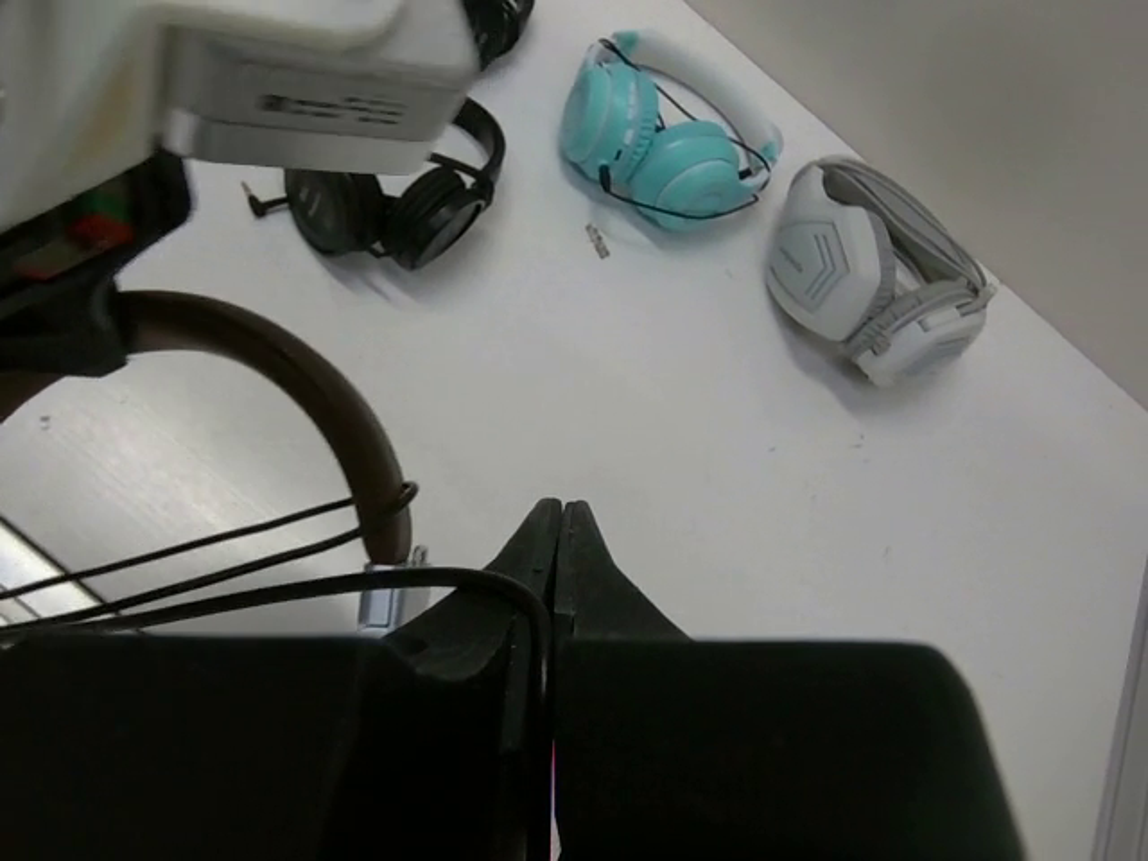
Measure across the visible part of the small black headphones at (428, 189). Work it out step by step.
Real size ≈ 14.0 cm
Edges: (305, 238), (503, 160)
Size in pixels = √((503 − 305)² + (238 − 160)²) = 213 px
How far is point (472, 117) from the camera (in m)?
0.511
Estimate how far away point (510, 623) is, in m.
0.082
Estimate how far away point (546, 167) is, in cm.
54.5
